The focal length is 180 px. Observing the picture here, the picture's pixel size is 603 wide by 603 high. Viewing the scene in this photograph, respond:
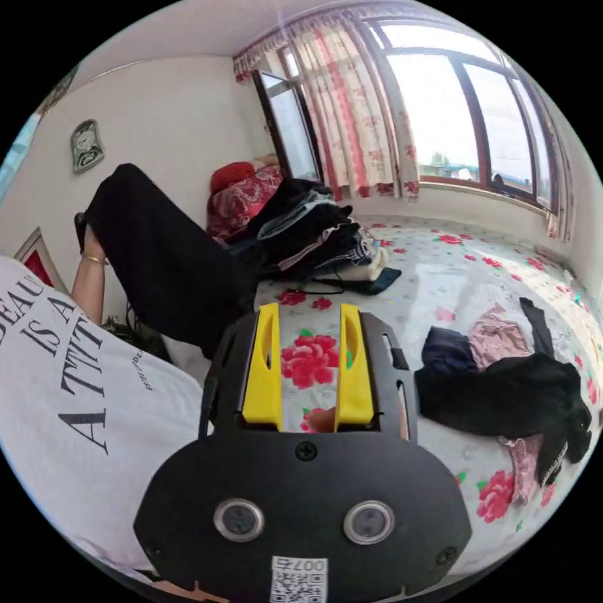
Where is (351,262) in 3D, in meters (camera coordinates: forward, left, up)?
(0.847, -0.238, 0.187)

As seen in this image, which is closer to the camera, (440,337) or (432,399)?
(432,399)

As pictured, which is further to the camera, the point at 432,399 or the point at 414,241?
the point at 414,241

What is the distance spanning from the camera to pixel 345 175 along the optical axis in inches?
72.64

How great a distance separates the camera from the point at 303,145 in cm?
195.8

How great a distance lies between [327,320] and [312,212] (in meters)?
0.48

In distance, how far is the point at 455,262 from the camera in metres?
0.96

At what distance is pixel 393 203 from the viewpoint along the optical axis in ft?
5.76

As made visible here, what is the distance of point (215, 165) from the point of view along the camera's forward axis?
5.394ft

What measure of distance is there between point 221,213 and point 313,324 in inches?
62.94

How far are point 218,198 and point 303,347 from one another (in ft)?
5.92

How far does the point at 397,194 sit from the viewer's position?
1596 mm

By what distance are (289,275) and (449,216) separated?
187.0 cm

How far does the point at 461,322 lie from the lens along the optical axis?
0.59 m

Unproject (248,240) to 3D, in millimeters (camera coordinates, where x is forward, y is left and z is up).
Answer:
(1056, 318, 373)

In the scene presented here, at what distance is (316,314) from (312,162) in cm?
233.4

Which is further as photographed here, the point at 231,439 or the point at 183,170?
the point at 183,170

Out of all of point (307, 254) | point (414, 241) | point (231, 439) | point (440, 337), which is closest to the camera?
point (231, 439)

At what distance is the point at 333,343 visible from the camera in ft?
2.21

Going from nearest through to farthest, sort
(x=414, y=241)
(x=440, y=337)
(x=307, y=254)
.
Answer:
(x=440, y=337)
(x=307, y=254)
(x=414, y=241)

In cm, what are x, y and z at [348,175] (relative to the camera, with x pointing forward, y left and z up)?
(179.9, -54.7, 145.8)

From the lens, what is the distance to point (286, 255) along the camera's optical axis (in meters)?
0.97

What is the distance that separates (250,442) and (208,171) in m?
2.42
